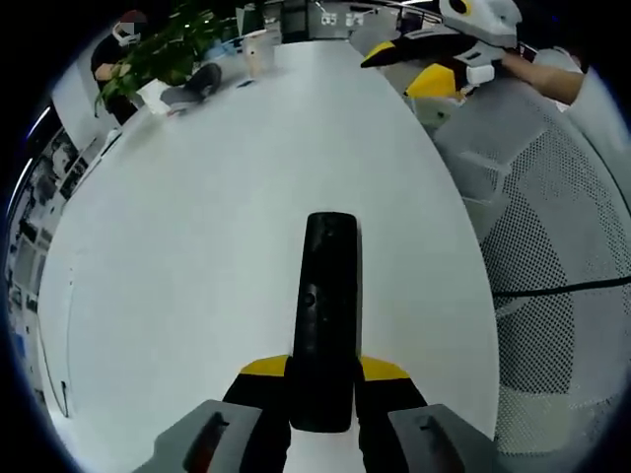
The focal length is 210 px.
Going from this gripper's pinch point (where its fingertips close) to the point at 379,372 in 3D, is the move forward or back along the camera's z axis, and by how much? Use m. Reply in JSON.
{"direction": "back", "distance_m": 0.030}

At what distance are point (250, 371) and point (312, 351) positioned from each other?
0.039 m

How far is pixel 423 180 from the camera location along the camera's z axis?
190 millimetres

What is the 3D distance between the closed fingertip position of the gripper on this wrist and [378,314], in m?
0.042

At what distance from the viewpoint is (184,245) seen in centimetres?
16.4

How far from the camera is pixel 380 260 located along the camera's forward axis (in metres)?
0.155

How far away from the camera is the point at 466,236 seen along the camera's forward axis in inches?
6.35

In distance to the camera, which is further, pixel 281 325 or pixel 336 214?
pixel 336 214

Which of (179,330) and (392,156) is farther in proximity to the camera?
(392,156)

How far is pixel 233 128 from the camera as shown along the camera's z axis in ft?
0.803

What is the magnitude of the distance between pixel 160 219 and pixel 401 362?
10.77 inches

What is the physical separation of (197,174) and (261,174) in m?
0.092

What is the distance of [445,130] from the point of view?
8.02 inches

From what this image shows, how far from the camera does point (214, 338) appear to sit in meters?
0.131

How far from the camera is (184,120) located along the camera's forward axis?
0.289m

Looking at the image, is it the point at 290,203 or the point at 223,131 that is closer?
the point at 290,203

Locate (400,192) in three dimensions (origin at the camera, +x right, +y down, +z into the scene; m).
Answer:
(0.070, -0.060, 0.183)

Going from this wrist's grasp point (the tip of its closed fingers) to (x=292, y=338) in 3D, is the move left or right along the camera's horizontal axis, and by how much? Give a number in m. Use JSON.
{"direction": "left", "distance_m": 0.021}

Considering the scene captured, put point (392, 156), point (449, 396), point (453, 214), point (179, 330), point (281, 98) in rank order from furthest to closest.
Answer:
point (281, 98)
point (392, 156)
point (453, 214)
point (179, 330)
point (449, 396)

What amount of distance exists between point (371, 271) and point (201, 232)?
155 mm

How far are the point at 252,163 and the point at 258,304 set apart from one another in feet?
0.511

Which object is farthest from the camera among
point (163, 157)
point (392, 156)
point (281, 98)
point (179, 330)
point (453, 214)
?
point (281, 98)

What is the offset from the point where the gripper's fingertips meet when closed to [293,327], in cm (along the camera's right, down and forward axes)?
(-2.0, -0.2, 1.1)

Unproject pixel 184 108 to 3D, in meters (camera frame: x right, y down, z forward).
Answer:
(-0.343, -0.356, 0.318)

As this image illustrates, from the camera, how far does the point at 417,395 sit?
7.2 centimetres

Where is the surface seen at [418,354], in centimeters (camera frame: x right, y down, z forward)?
(6.4, 6.9, 12.5)

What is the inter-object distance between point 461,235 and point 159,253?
29.4cm
